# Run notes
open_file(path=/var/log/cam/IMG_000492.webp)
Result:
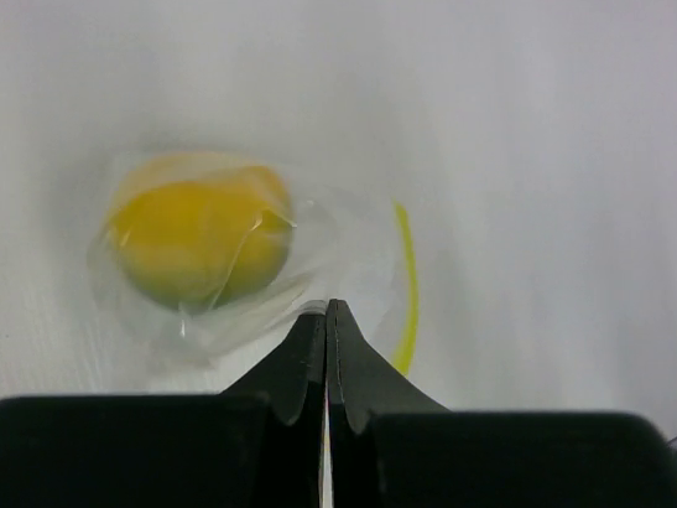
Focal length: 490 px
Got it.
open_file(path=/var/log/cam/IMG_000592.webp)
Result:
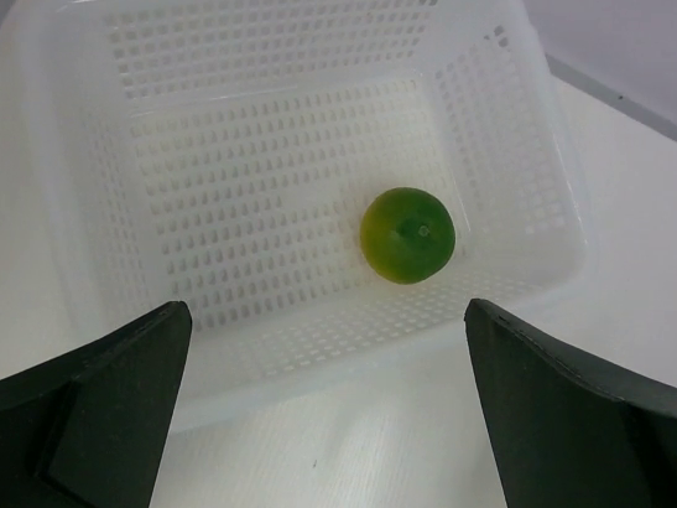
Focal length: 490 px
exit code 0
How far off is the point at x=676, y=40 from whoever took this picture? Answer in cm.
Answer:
43.8 centimeters.
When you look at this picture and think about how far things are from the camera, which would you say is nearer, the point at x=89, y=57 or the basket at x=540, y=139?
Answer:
The point at x=89, y=57.
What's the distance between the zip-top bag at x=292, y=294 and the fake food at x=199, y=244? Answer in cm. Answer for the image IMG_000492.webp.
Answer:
6.0 centimeters.
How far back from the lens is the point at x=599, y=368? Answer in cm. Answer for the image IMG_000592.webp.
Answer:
9.2 centimeters.
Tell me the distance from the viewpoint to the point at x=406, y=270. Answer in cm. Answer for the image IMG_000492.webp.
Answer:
31.7 centimeters.
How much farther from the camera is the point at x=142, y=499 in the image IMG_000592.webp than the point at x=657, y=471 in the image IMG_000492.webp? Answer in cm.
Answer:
8.1 centimeters.
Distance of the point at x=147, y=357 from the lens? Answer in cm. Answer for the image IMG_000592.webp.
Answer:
11.5 centimeters.
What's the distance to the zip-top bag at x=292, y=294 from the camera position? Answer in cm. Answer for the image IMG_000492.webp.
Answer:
27.3 centimeters.
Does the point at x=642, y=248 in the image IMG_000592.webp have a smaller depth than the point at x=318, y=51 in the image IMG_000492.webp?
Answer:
No.
